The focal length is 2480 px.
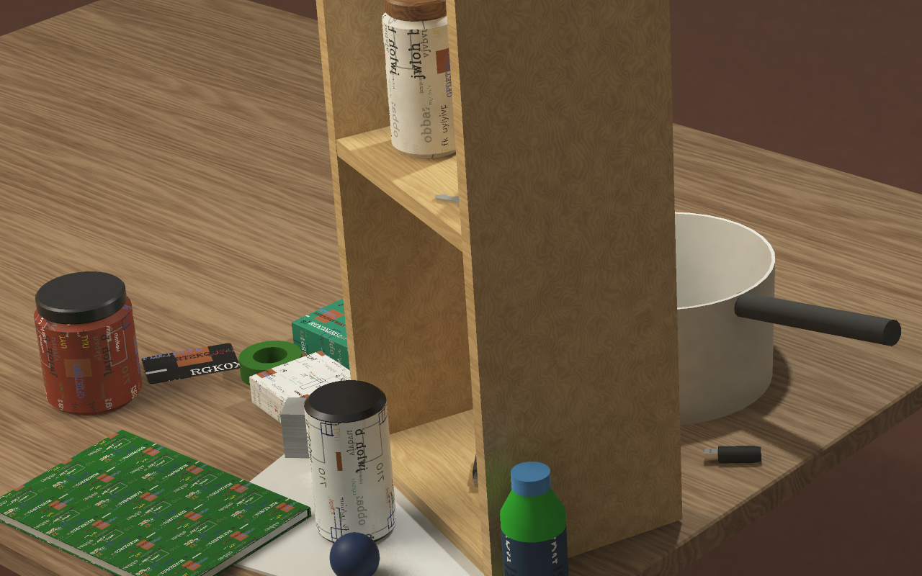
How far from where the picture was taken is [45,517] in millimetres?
2063

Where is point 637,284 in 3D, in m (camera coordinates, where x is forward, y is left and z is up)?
(1.905, -0.136, 0.002)

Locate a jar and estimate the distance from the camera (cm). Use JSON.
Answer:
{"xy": [87, 343], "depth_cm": 220.4}

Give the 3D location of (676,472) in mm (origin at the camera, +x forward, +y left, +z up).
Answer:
(1996, -174, -149)

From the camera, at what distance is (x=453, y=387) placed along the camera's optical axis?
2.156 metres

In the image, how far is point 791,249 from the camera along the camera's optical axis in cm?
246.3

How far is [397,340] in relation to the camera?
2.111 m

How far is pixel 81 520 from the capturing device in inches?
80.86

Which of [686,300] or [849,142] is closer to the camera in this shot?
[686,300]

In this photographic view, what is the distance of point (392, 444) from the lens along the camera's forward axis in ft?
6.980

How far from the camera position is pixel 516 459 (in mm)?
1914

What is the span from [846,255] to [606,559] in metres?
0.592

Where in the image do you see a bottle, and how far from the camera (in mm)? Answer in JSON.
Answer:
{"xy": [533, 525], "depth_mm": 1870}

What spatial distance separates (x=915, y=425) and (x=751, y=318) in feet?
5.085

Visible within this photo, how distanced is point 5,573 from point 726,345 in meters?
1.555

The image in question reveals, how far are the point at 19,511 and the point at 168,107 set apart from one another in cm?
92.4

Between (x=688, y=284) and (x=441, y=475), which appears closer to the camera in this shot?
(x=441, y=475)

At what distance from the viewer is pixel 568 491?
1950mm

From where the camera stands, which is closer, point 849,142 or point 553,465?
point 553,465
